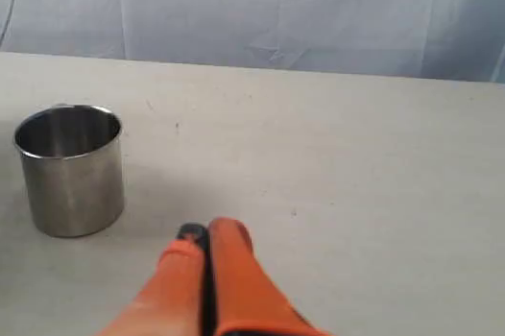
Am I, at my fingertips, closer than 130 mm to the mug at (71, 169)? Answer yes or no.
Answer:
no
